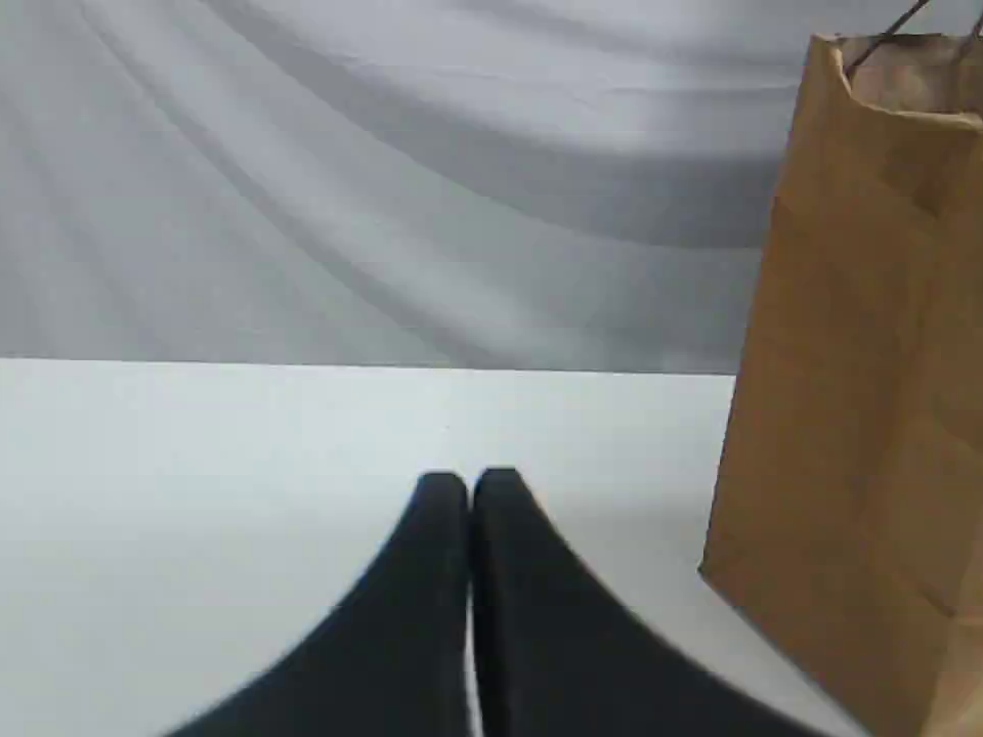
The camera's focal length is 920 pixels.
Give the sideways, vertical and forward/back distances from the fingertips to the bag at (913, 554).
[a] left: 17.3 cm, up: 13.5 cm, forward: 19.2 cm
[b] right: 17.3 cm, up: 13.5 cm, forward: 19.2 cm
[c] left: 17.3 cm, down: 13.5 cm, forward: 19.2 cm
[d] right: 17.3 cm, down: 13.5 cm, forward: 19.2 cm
d
